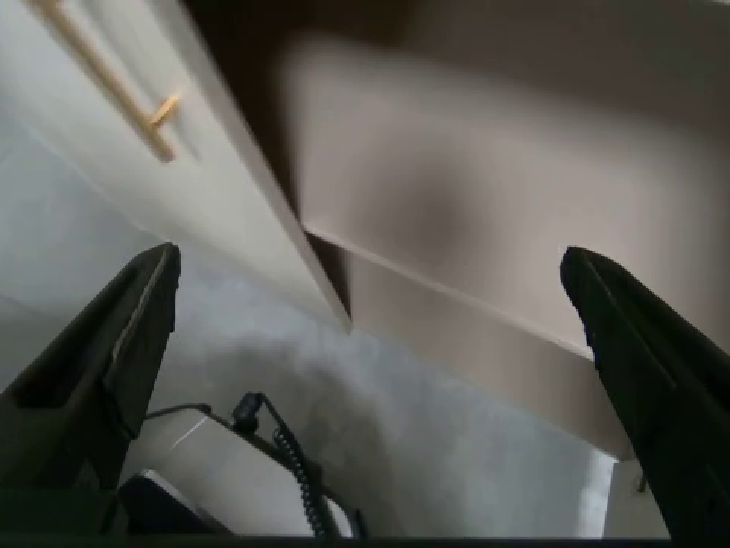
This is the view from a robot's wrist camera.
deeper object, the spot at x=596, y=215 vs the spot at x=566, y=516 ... the spot at x=566, y=516
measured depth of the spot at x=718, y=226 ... 0.44 metres
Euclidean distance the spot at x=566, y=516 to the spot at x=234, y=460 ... 0.46 metres
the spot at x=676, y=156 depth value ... 0.46 metres
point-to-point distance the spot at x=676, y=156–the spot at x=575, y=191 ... 0.09 metres
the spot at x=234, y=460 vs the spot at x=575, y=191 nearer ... the spot at x=575, y=191
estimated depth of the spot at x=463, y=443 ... 0.75 metres
